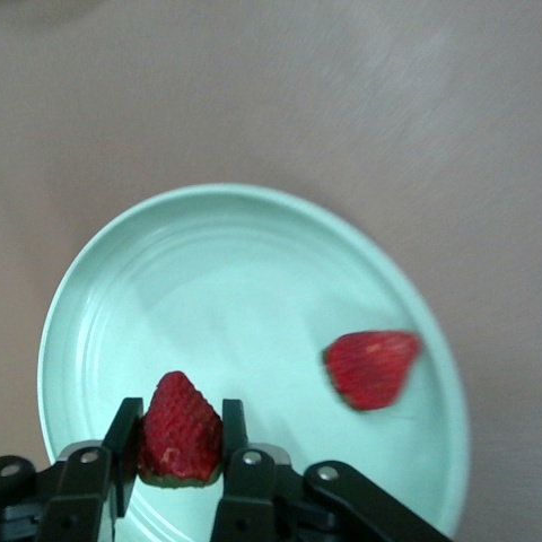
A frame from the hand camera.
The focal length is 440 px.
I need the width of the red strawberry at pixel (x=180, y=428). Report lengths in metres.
Around 0.026 metres.
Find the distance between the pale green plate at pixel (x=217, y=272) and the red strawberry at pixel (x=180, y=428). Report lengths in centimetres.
Around 9.1 centimetres.
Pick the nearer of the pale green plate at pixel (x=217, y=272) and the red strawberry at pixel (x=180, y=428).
The red strawberry.
